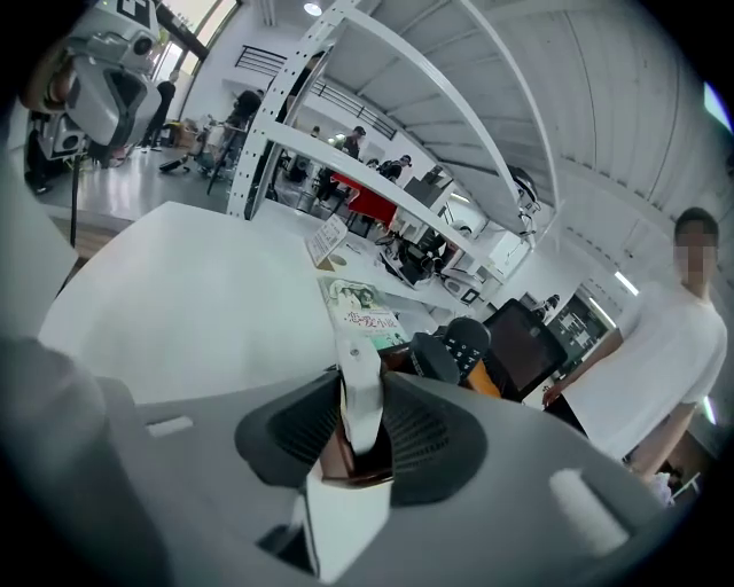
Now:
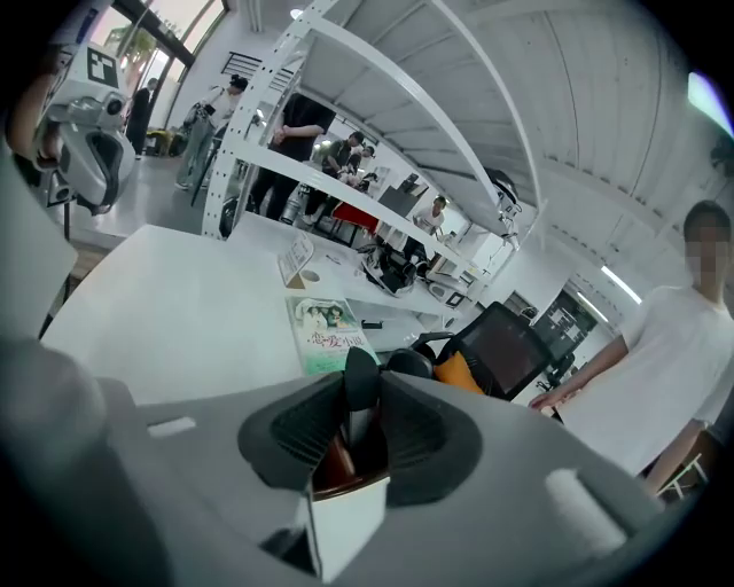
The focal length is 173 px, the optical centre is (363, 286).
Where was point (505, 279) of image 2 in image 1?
[518, 279]
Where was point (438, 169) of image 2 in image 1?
[459, 163]
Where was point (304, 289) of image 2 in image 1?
[334, 271]
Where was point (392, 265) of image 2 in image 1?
[410, 258]
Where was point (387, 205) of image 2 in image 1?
[413, 195]
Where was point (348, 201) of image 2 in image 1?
[374, 188]
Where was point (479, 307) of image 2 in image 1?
[491, 308]
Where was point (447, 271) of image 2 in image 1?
[463, 267]
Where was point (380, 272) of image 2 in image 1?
[399, 263]
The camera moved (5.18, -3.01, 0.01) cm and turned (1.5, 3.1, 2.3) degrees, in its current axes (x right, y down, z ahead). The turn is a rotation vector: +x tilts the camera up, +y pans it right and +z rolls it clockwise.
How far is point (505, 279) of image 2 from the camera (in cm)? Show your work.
Match in image 1: (518, 279)
Lens distortion: too large to triangulate
Depth by eye: about 404.8 cm
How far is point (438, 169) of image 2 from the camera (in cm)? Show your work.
Match in image 1: (459, 163)
Lens distortion: too large to triangulate
Depth by eye: about 95.8 cm
